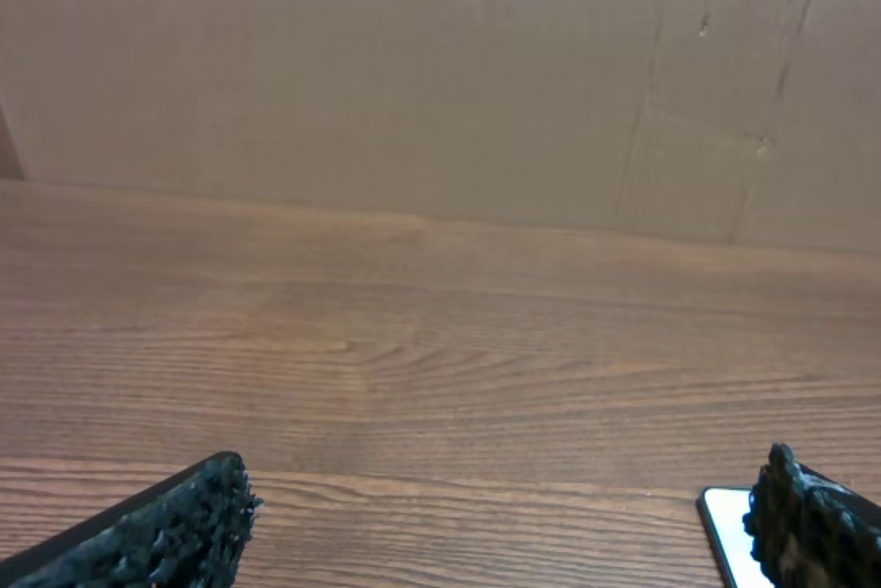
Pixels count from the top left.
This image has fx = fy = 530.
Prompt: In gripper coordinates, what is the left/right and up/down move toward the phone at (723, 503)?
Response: right 12 cm and down 16 cm

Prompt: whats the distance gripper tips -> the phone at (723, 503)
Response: 25 cm

